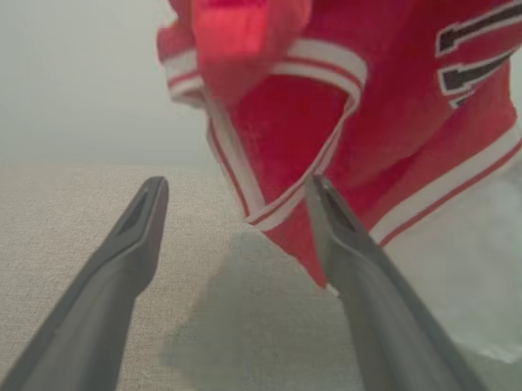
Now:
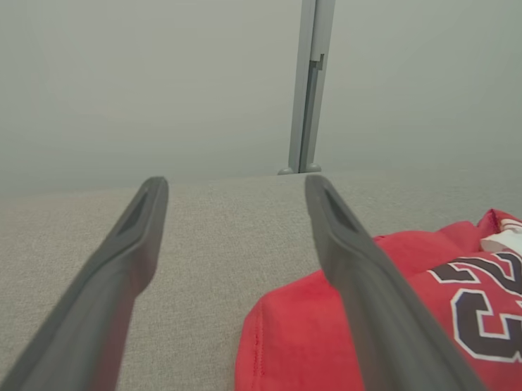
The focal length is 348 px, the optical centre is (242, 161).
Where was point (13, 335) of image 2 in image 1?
[73, 266]
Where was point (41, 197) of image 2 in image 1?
[93, 162]
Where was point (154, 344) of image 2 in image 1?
[189, 288]
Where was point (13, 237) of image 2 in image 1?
[71, 191]
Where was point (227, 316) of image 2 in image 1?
[252, 275]
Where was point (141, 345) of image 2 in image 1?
[179, 287]
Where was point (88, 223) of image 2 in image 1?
[135, 188]
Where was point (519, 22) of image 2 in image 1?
out of view
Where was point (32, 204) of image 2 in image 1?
[86, 167]
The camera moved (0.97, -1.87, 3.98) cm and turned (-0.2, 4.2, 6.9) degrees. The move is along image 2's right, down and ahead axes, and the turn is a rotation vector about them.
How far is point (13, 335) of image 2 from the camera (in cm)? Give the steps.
Match in image 1: (73, 266)
Lens distortion: too large to triangulate
Depth ≈ 23.8 cm
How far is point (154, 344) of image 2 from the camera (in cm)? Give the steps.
Match in image 1: (189, 288)
Lens distortion: small
Corrected for the turn = (189, 288) rotated by (0.2, -4.2, -6.9) degrees = (179, 295)
Parallax in y = 295 - 344 = -49 px
Pixels from centre = 295 - 161 = 134 px
Depth = (focal length × move down - pixels from centre × move ahead) / parallax = (348 × (-1.87) - 134 × 3.98) / (-49) = (-650.76 - 533.32) / (-49) = -1184.08 / (-49) = 24.2 cm
